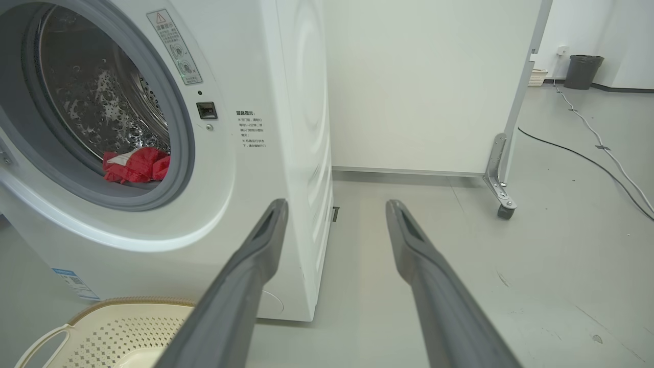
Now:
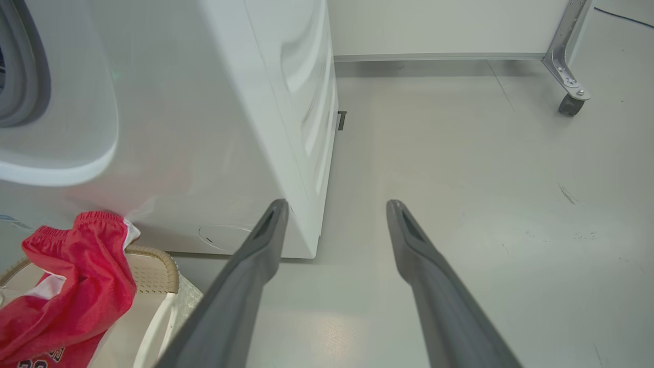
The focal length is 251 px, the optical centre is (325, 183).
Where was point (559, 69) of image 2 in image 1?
[494, 185]
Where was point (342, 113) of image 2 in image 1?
[336, 208]
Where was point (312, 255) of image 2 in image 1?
[310, 319]
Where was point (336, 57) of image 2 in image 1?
[334, 167]
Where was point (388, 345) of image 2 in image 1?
out of view
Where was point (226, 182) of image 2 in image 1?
hidden
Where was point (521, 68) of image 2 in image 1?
[471, 181]
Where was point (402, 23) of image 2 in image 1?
[381, 149]
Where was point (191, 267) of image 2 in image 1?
hidden
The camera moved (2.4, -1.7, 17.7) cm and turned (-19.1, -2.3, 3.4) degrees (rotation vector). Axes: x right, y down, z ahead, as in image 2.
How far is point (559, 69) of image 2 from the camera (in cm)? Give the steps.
Match in image 1: (494, 185)
Lens distortion: too large to triangulate
Depth by eye ~ 58.0 cm
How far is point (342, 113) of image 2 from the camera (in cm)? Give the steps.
Match in image 1: (336, 208)
Lens distortion: small
With the camera's turn undone = (336, 208) rotated by (19.1, 2.3, -3.4) degrees = (346, 122)
Parallax in y = 122 - 113 = 9 px, too small to triangulate
Depth by eye ~ 65.4 cm
